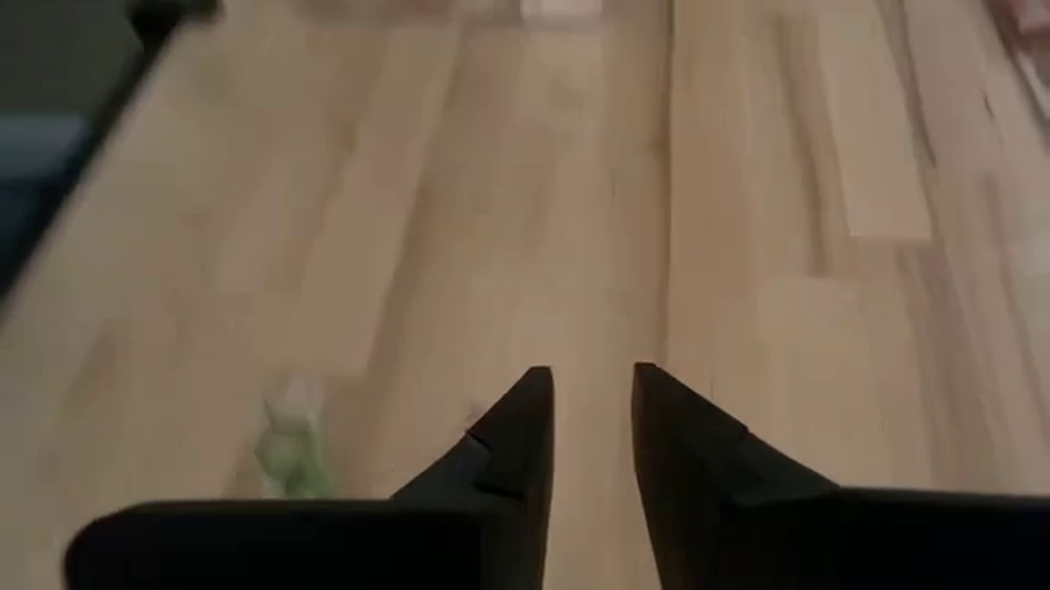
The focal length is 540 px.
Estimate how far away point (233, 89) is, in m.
0.35
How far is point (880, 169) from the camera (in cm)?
29.5
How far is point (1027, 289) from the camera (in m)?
0.26
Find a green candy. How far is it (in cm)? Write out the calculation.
Location: (296, 443)
Edge pixels: (256, 443), (322, 435)
Apparent span = √((322 − 256)² + (443 − 435)²) = 66 px
Real span ≈ 2.9 cm
Depth = focal length × real span ÷ apparent span = 540 × 2.9 ÷ 66 = 23.7 cm
